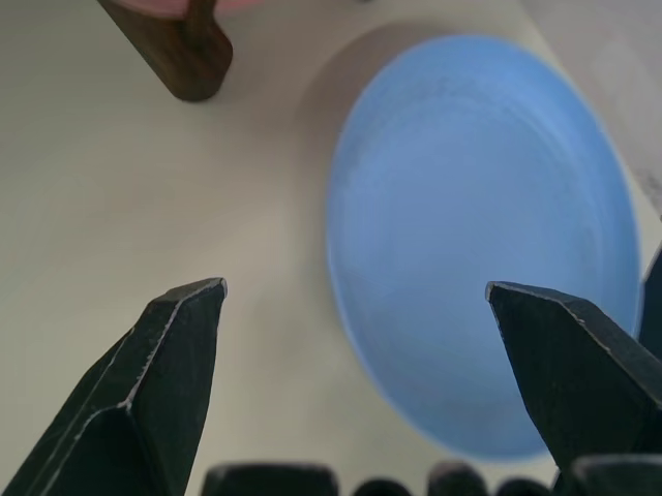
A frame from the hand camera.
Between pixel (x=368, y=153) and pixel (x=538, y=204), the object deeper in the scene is pixel (x=538, y=204).
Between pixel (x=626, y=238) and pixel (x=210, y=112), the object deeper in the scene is pixel (x=626, y=238).
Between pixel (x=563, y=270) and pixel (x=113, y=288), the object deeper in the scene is pixel (x=563, y=270).
